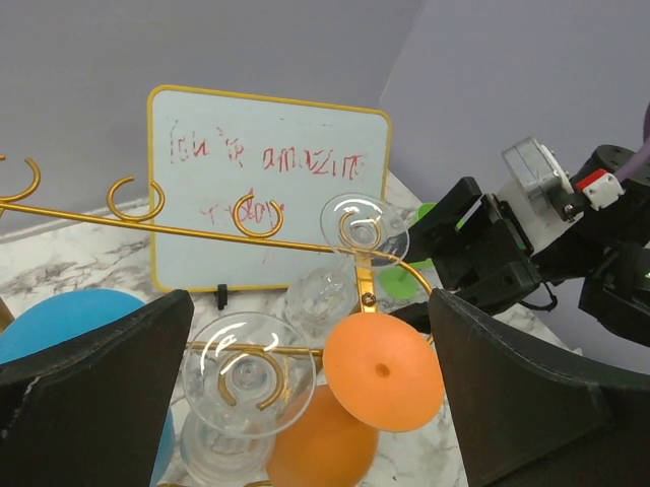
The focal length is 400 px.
Estimate how far the framed whiteboard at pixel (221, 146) sits to the left or right of the gripper tips. Use centimeters. Round it. -> Best guess: 14 cm left.
Robot self-check: advance 60 cm in gripper direction; still short of the framed whiteboard? Write 1 for yes and 0 for no. -> 0
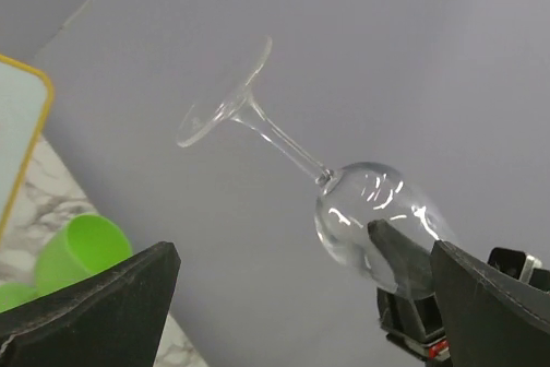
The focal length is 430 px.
Estimate how far the framed whiteboard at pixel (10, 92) sits to the left or right of the gripper tips. Use centimeters. Round it. -> Best guess: 30 cm left.
Robot self-check: advance 50 cm in gripper direction; still short of the framed whiteboard? Write 1 for yes and 0 for no. -> 0
